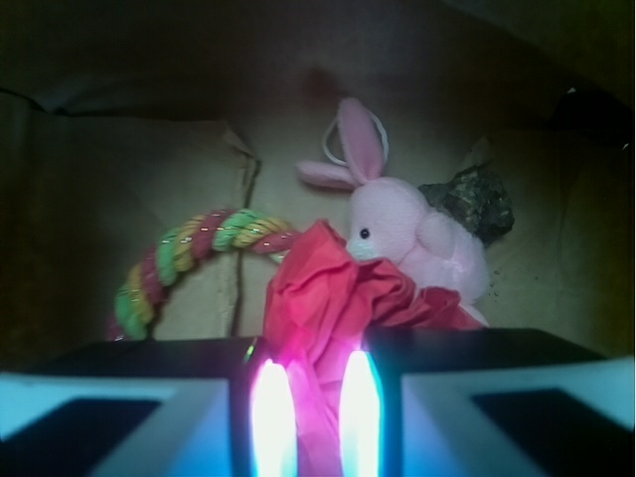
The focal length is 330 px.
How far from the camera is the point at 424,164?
0.156m

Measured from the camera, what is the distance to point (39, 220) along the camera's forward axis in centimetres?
15.5

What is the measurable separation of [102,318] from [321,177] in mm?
128

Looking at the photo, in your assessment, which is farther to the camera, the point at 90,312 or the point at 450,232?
the point at 90,312

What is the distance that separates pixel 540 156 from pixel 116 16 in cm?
19.0

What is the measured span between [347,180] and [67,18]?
120 millimetres

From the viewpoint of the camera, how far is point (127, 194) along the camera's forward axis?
163 millimetres

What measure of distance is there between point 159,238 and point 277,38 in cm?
10.5

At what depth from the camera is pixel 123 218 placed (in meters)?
0.162

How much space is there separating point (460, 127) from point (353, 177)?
0.063m

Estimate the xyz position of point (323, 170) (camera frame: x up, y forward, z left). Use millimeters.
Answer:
(32, 148, -10)

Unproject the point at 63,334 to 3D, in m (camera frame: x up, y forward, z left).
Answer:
(-0.047, 0.158, 0.121)

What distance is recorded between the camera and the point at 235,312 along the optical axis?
0.157 m

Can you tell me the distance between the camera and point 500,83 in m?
0.137

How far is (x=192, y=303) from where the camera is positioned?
159mm

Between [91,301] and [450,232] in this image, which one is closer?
[450,232]

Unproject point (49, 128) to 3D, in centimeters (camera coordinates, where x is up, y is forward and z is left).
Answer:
(5.7, 15.4, 12.7)

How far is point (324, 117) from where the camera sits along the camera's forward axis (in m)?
0.160

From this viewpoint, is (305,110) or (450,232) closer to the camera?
(450,232)

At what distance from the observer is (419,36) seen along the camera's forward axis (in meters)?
0.119

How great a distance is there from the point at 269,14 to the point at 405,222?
0.295ft
